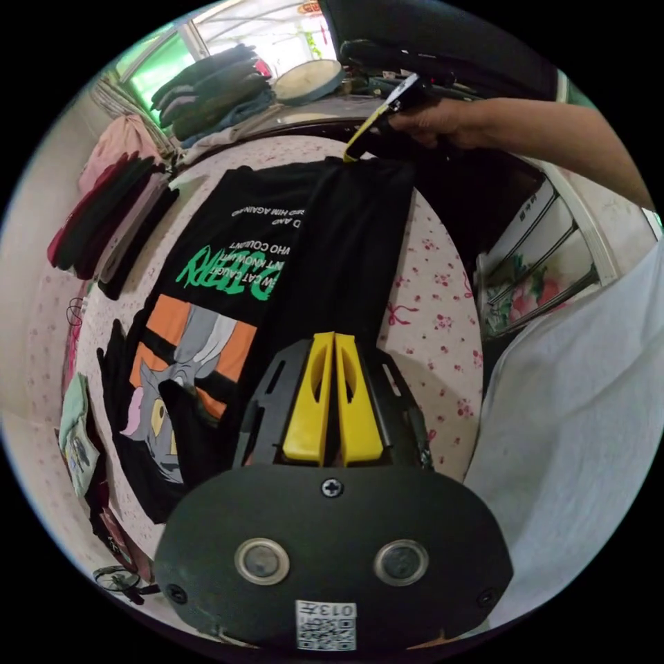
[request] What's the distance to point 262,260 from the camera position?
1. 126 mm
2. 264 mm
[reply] 2
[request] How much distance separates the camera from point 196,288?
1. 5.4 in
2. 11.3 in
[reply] 2
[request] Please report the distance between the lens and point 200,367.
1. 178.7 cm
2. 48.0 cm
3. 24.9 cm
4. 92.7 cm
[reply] 3
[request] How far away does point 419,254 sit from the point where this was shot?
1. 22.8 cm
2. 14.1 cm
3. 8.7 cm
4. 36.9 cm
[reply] 1
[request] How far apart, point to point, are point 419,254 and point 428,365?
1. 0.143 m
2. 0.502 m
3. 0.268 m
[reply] 1
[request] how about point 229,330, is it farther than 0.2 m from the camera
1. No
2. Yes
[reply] 2
